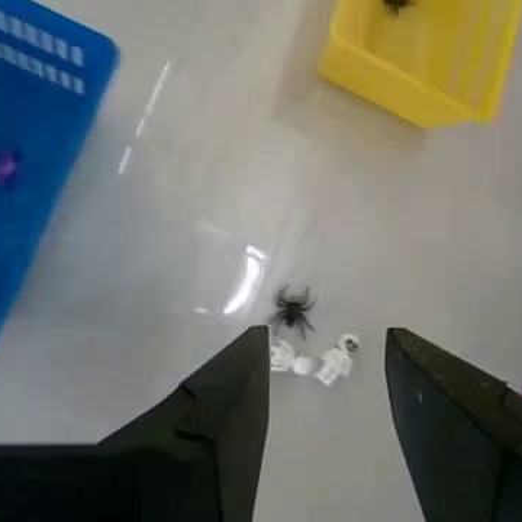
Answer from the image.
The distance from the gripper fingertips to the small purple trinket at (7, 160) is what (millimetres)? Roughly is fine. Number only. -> 220
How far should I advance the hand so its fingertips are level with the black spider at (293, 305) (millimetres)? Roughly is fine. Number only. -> 168
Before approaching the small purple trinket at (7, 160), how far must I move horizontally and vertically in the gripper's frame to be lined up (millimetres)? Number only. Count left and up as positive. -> [+157, +24]
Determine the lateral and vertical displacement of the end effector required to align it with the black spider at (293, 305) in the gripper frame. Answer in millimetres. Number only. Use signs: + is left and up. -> [+7, -66]
